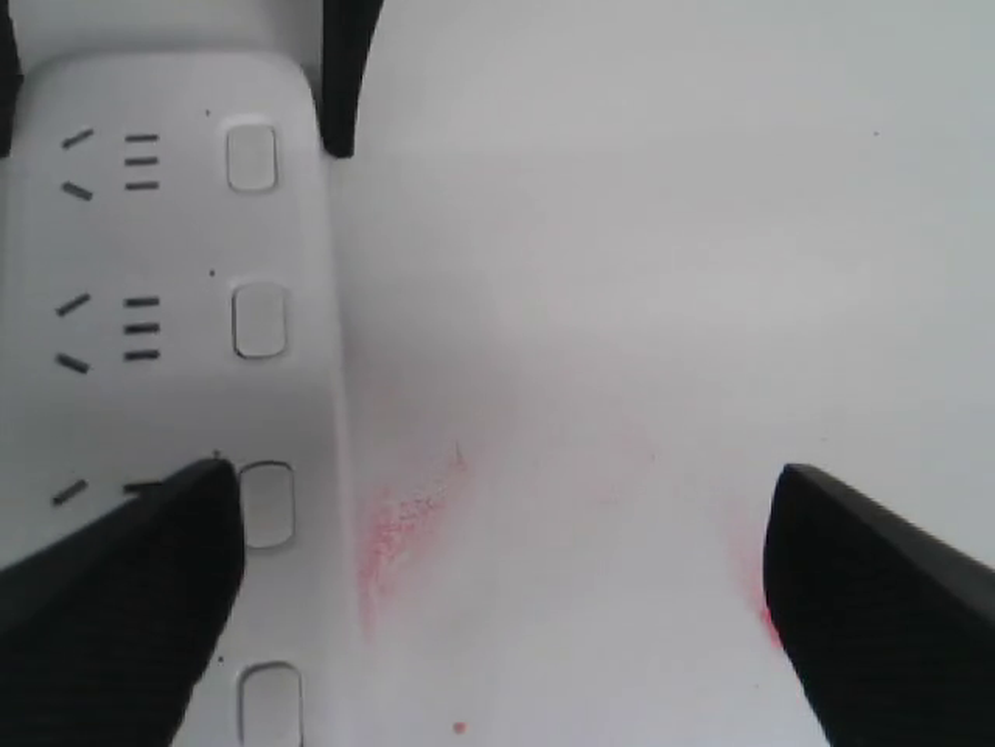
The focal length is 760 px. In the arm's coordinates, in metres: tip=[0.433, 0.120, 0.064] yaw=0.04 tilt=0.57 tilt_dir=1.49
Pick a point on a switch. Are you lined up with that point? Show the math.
Switch: pixel (268, 483)
Where the gripper would land: (471, 534)
Offset right in the picture ≈ -0.047 m
Offset up in the picture ≈ 0.012 m
Picture right, in the arm's axes = (cos(yaw), sin(yaw)) = (cos(0.04), sin(0.04)) = (0.999, 0.040)
Picture up, in the arm's axes = (-sin(yaw), cos(yaw)) = (-0.040, 0.999)
Move = offset right × picture right + offset up × picture up = -0.047 × (0.999, 0.040) + 0.012 × (-0.040, 0.999) = (-0.047, 0.010) m
New position = tip + move = (0.433, 0.120) + (-0.047, 0.010) = (0.386, 0.130) m
Length of the move = √((-0.047)² + 0.010²) = 0.048 m
Lined up (within 0.02 m)? 0.048 ≥ 0.02, so no
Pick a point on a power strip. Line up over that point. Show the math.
Power strip: pixel (171, 310)
Where the gripper would land: (471, 534)
Offset right in the picture ≈ -0.071 m
Offset up in the picture ≈ 0.050 m
Picture right, in the arm's axes = (cos(yaw), sin(yaw)) = (cos(0.04), sin(0.04)) = (0.999, 0.040)
Picture up, in the arm's axes = (-sin(yaw), cos(yaw)) = (-0.040, 0.999)
Move = offset right × picture right + offset up × picture up = -0.071 × (0.999, 0.040) + 0.050 × (-0.040, 0.999) = (-0.073, 0.047) m
New position = tip + move = (0.433, 0.120) + (-0.073, 0.047) = (0.360, 0.167) m
Length of the move = √((-0.073)² + 0.047²) = 0.087 m
Already lined up (within 0.02 m)? 0.087 ≥ 0.02, so no
